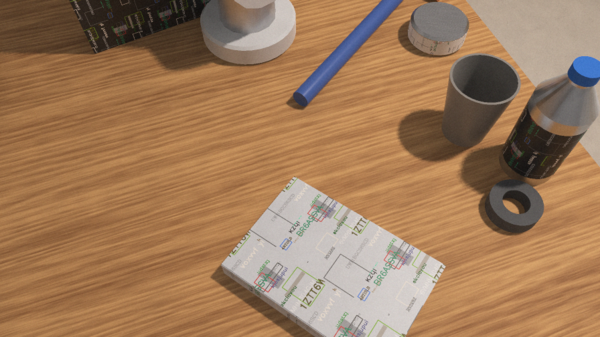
Does the bottle @ column 552, row 123 lie farther from the camera than the point at column 442, row 19?
(A) No (B) Yes
(A)
Please identify which of the can @ column 438, row 28 and the point at column 553, row 91 is nearest the camera.
(A) the point at column 553, row 91 (B) the can @ column 438, row 28
(A)
Is the point at column 400, row 295 set back farther from the camera than the point at column 96, row 17?
(A) Yes (B) No
(B)
